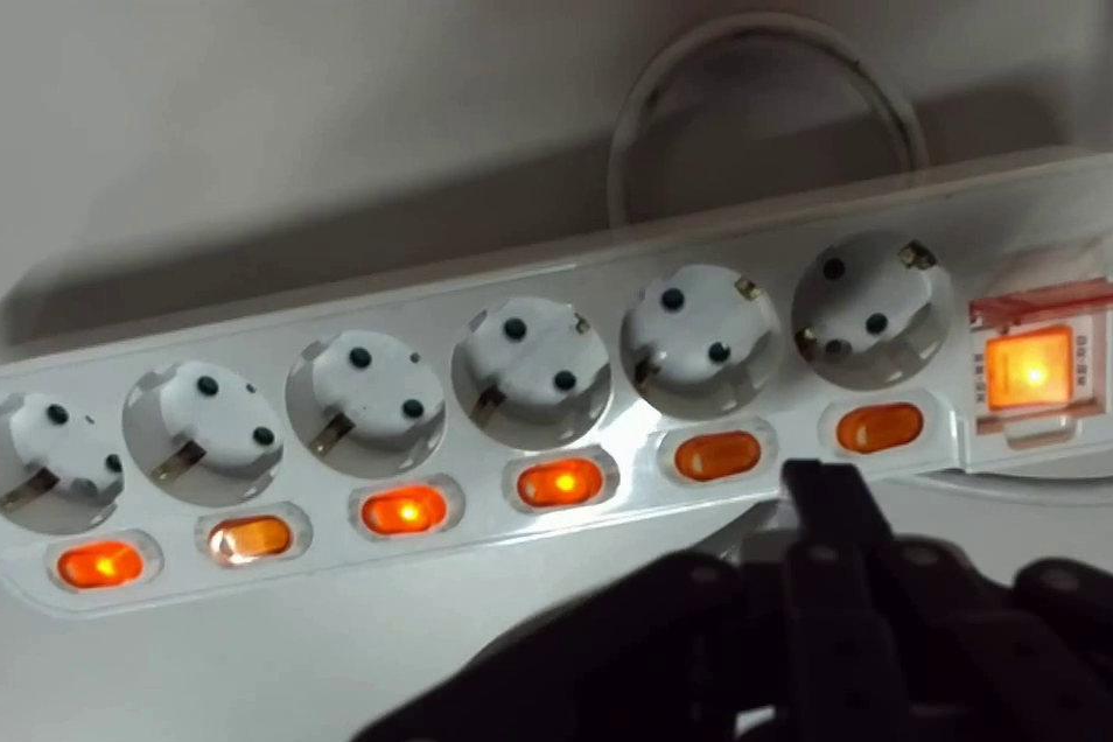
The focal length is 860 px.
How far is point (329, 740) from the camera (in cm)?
30.1
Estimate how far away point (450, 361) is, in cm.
21.0
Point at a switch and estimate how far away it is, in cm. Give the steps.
Position in the image: (879, 427)
Opposite edges: (835, 434), (923, 422)
Apparent span = sqrt((923 - 835)^2 + (434 - 422)^2) = 89 px
Physical span ≈ 2.3 cm
Depth = focal length * physical span / apparent span = 860 * 2.3 / 89 = 22.2 cm
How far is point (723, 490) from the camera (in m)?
0.22
